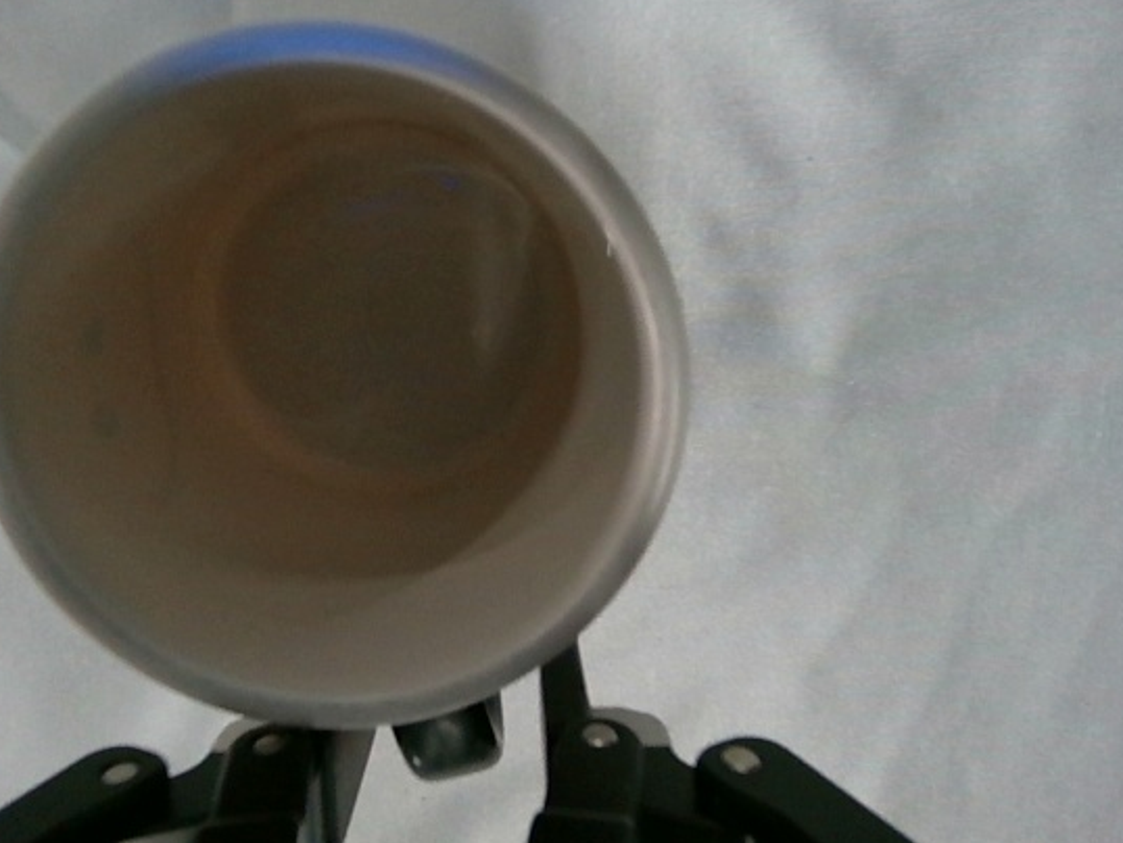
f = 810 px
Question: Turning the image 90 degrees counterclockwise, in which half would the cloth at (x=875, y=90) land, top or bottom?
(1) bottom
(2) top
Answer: 2

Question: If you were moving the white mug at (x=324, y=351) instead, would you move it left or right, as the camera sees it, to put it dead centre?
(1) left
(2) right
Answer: 2

